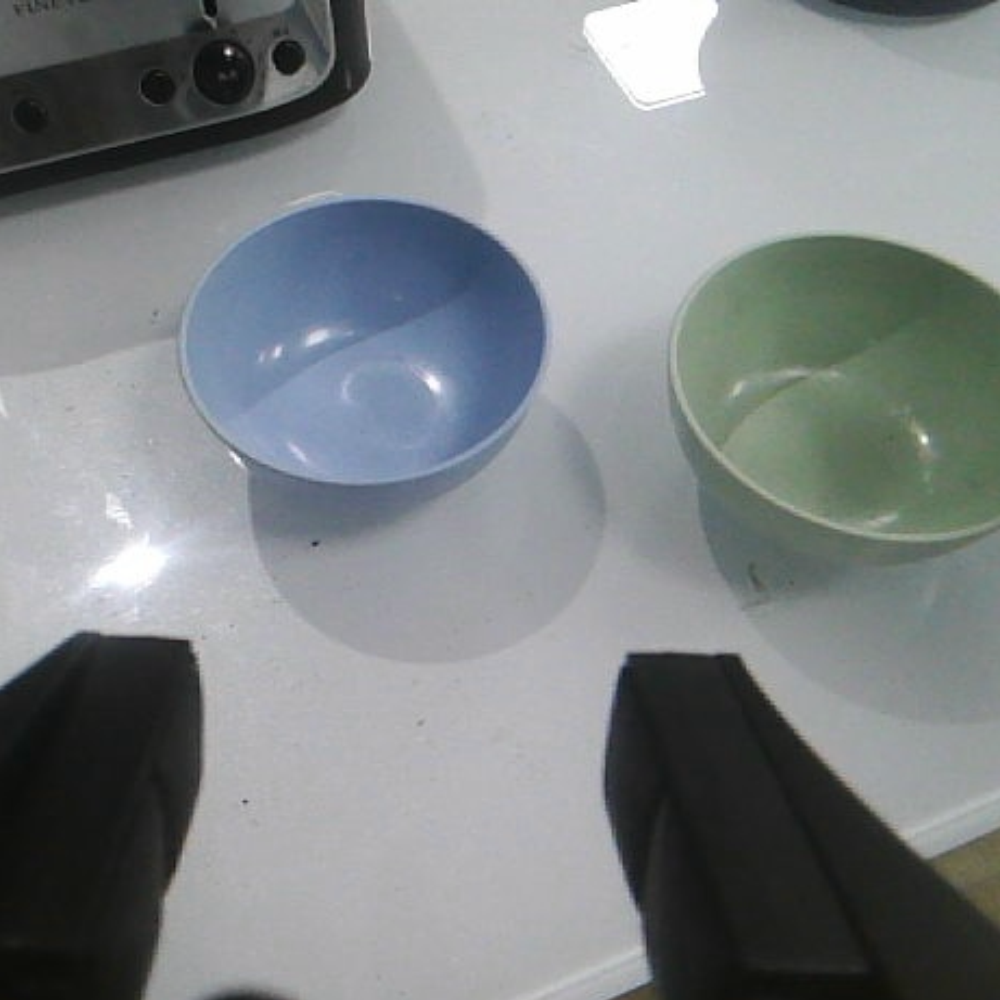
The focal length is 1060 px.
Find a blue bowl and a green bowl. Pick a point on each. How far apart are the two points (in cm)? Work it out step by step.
Blue bowl: at (365, 337), depth ≈ 44.0 cm
Green bowl: at (873, 406), depth ≈ 41.9 cm
Difference in the image plane ≈ 20.2 cm
Depth difference = 44.0 − 41.9 = 2.1 cm
Distance = √(difference in the image plane² + depth difference²) = √(20.2² + 2.1²) = 20.3 cm
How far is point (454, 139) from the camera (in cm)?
51.9
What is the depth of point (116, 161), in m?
0.49
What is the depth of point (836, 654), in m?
0.37
